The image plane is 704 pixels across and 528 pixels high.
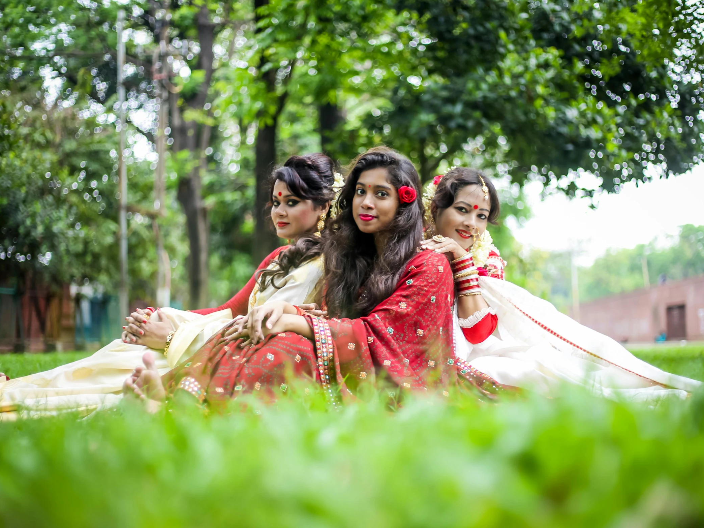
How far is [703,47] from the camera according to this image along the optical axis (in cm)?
334

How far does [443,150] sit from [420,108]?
98.0 inches

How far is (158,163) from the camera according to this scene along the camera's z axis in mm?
13096

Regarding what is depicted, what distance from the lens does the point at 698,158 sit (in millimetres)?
4109

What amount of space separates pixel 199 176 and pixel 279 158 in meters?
1.96

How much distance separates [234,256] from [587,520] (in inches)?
723

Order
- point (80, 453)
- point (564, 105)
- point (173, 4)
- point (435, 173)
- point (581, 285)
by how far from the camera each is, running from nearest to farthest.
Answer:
point (80, 453), point (564, 105), point (173, 4), point (435, 173), point (581, 285)

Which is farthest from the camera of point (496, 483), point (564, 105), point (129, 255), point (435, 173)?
point (129, 255)

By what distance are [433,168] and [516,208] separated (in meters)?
5.79

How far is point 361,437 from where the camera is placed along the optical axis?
41.9 inches

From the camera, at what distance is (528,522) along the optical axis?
2.27ft

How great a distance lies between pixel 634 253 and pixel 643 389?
104 ft

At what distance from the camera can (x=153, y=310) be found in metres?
3.48

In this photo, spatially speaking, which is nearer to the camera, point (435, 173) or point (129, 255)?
point (435, 173)

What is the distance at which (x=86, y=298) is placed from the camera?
46.8 ft

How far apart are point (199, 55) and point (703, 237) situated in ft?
33.8

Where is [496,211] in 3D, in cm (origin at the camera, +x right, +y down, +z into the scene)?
(95, -34, 384)

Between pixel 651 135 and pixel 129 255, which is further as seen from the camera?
pixel 129 255

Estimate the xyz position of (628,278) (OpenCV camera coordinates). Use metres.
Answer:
(23.33, 1.20, 49.22)

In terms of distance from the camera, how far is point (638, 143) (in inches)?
247

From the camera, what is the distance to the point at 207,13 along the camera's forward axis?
11.8m

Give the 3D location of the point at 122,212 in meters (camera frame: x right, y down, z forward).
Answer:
(-4.55, -1.03, 11.77)
